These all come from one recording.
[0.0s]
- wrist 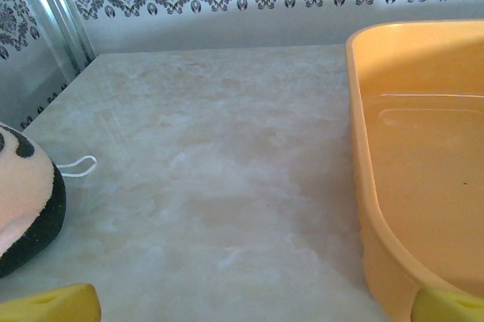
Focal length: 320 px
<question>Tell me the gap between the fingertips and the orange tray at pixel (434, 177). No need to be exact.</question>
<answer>Around 180mm</answer>
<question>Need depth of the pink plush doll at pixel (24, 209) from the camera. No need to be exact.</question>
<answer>Around 159mm</answer>
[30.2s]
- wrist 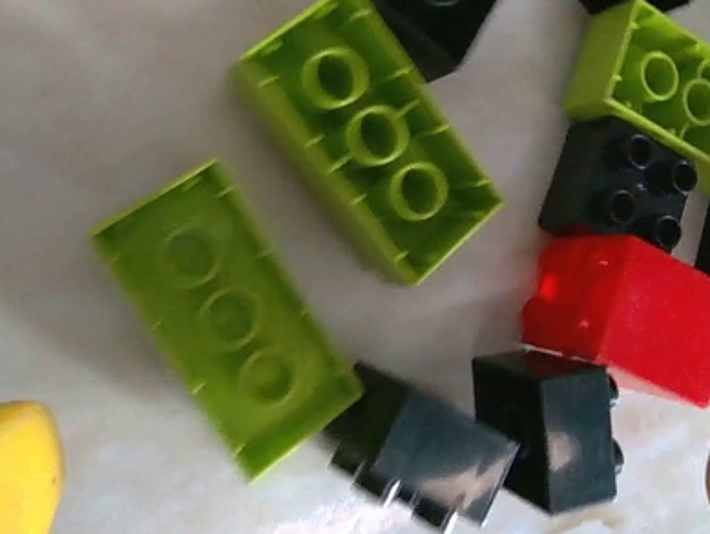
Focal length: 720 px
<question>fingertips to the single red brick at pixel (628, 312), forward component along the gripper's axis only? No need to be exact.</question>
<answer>Around 72mm</answer>
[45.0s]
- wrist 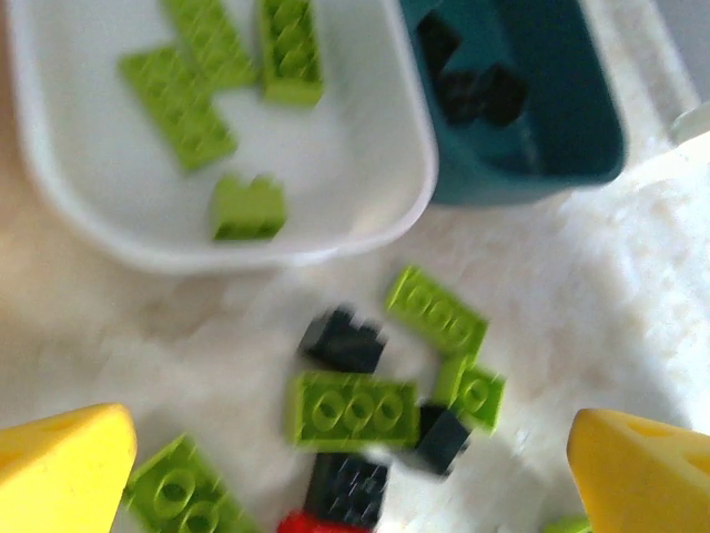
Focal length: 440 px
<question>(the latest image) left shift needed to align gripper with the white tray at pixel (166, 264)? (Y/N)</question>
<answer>Y</answer>
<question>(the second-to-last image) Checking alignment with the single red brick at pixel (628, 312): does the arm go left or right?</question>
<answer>Right</answer>
